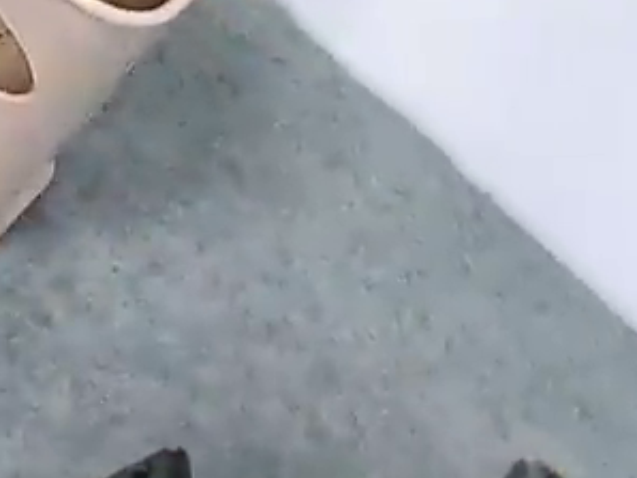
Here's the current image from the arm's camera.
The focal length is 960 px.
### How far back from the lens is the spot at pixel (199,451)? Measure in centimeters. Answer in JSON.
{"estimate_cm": 35.6}

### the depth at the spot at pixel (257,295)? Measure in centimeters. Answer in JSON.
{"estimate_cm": 39.8}

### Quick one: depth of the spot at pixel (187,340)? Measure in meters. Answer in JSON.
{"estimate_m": 0.371}

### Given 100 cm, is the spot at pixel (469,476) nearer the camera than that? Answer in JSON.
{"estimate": true}

